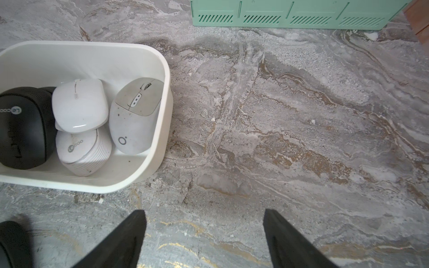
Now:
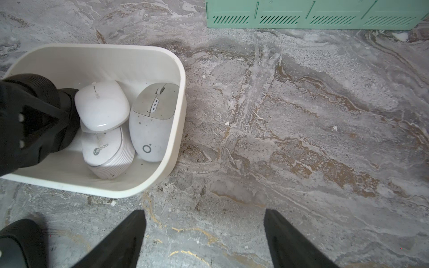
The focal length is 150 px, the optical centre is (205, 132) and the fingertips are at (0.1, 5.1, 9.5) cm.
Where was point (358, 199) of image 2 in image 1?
[333, 186]
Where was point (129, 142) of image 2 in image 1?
[106, 137]
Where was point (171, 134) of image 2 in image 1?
[156, 130]
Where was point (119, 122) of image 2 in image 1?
[99, 124]
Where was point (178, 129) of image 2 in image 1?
[163, 125]
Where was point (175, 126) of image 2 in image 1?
[160, 121]
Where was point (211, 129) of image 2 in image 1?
[197, 125]
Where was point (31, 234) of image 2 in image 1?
[15, 236]
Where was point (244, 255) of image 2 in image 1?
[230, 243]
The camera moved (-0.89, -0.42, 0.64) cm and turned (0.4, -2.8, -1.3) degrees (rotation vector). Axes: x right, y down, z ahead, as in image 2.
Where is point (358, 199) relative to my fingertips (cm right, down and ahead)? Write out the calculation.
Match in image 1: (333, 186)
Lens distortion: small
Corrected for the turn = (333, 186) rotated by (-0.4, 2.8, 1.3) degrees = (345, 193)
Parallax in x = 345 - 358 = -13 px
Pixels from centre = 345 - 205 = 140 px
Depth = (focal length × move right - pixels from centre × move ahead) / parallax = (150 × (-0.89) - 140 × 0.64) / (-13) = (-133.5 - 89.6) / (-13) = -223.1 / (-13) = 17.2 cm
Right of the camera ≈ 17.6 cm
Down from the camera ≈ 7.2 cm
From the fingertips = (right, down, depth) - fingertips = (17.6, 7.2, 17.2) - (0.1, 5.1, 9.5) = (17.5, 2.1, 7.7) cm
Is that point where the fingertips would close? no
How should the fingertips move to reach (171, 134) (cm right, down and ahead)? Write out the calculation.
Match in image 1: (156, 130)
Lens distortion: small
Corrected for the turn = (156, 130) rotated by (-0.4, 2.8, 1.3) degrees = (164, 130)
Parallax in x = 164 - 171 = -7 px, too small to triangulate
Depth by eye ≈ 14.8 cm
Right of the camera = (x - centre x) × depth / focal length = (171 - 205) × 14.8 / 150 = -3.4 cm
Down from the camera = (y - centre y) × depth / focal length = (134 - 132) × 14.8 / 150 = 0.2 cm
From the fingertips = (right, down, depth) - fingertips = (-3.4, 0.2, 14.8) - (0.1, 5.1, 9.5) = (-3.5, -4.9, 5.3) cm
Is that point where the fingertips would close? no
